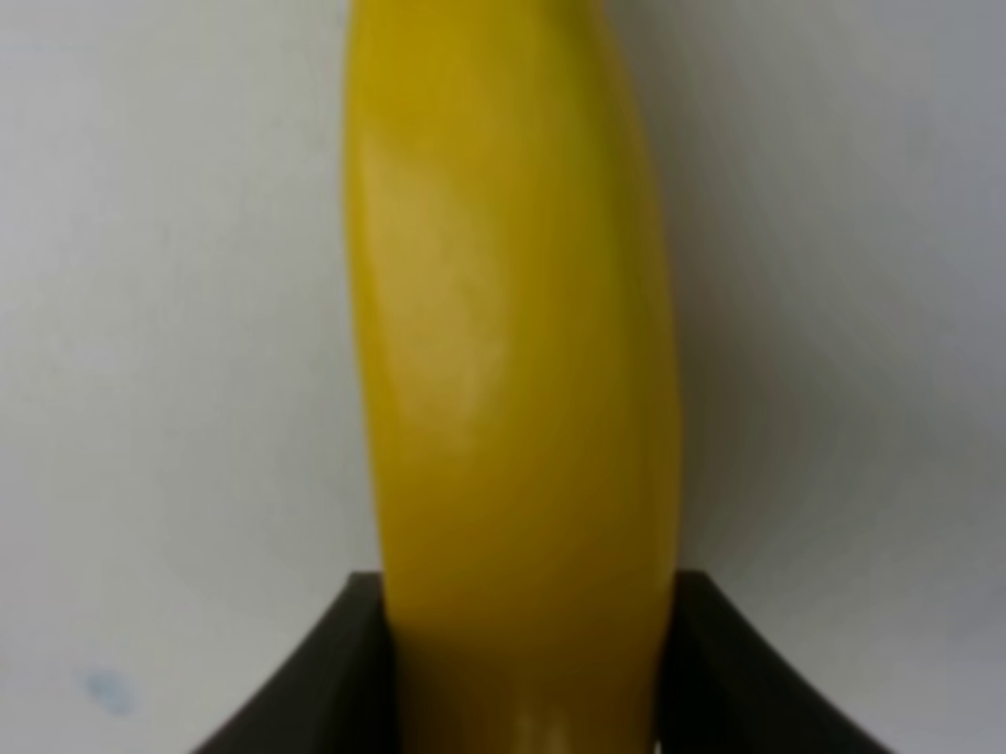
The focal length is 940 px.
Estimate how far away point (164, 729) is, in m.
0.144
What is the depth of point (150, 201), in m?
0.121
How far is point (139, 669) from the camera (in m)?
0.141
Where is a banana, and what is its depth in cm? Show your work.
Location: (513, 362)
Endpoints: (364, 388), (676, 362)
Size in the image = √((676 - 364)² + (388 - 362)²) = 313 px
Real size ≈ 3.1 cm
Distance = focal length · real size / size in the image = 940 · 3.1 / 313 = 9.3 cm
